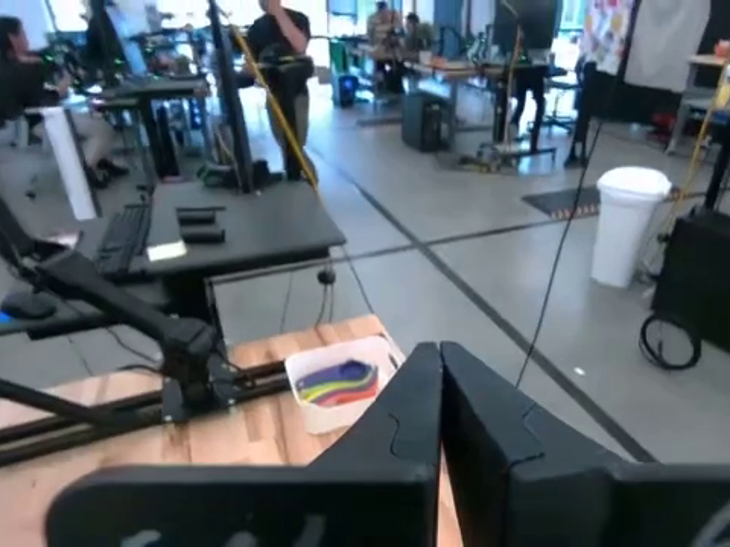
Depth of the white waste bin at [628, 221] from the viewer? The camera is 267.7 cm from the white waste bin at [628, 221].
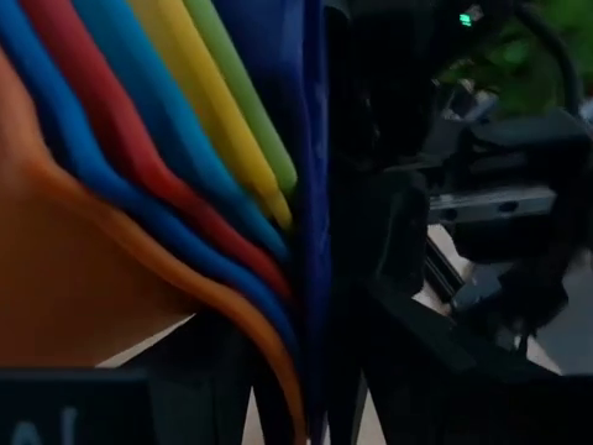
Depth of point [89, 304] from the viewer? The camera is 8.2 cm from point [89, 304].
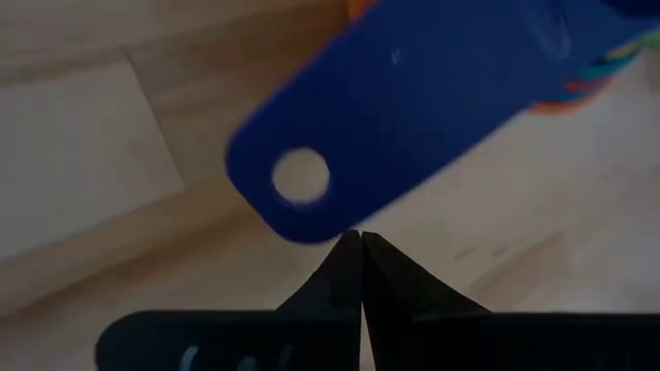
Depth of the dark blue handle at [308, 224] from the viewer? The camera is 6.8 cm from the dark blue handle at [308, 224].
